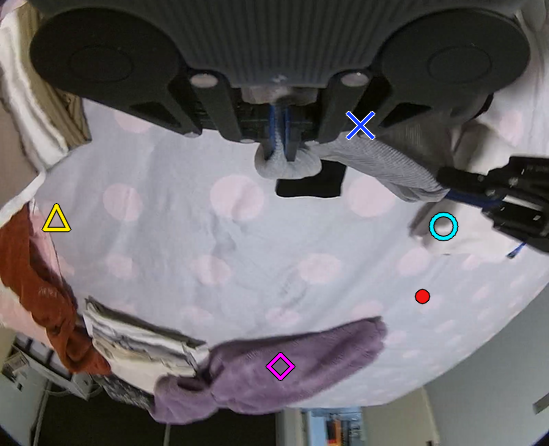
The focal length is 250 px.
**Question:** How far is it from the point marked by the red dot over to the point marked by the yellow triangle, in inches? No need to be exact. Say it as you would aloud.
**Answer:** Thirty inches.

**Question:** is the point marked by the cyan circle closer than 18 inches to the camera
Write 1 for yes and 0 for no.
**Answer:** 1

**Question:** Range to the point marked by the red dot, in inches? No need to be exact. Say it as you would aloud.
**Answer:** Nineteen inches.

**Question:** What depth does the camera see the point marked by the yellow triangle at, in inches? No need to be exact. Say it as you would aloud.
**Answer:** Fourteen inches.

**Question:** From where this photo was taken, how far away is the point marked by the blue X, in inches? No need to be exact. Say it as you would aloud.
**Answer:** Three inches.

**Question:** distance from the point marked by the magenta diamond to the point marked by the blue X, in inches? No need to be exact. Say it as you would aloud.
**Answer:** Twenty-two inches.

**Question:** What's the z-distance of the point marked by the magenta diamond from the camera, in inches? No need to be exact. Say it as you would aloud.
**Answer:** Twenty inches.

